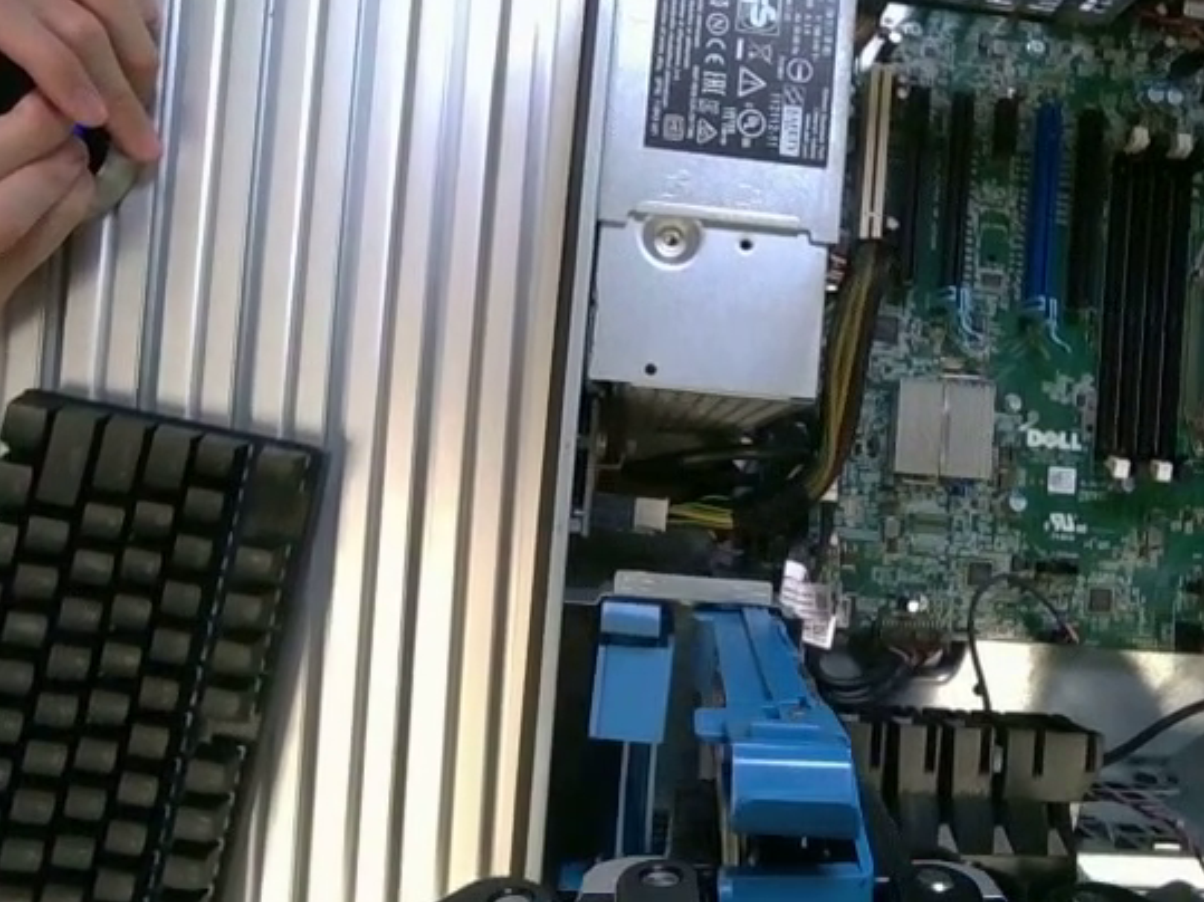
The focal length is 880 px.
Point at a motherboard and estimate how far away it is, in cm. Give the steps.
Pixel: (1142, 402)
Endpoints: (1117, 645), (1152, 21)
Size in the image = sqrt((1152 - 1117)**2 + (645 - 21)**2) = 625 px
Actual size ~ 28.7 cm
Distance from the camera = focal length * actual size / size in the image = 880 * 28.7 / 625 = 40.4 cm
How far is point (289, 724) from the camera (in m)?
0.382
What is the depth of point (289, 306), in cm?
38.4
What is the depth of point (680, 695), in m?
0.260
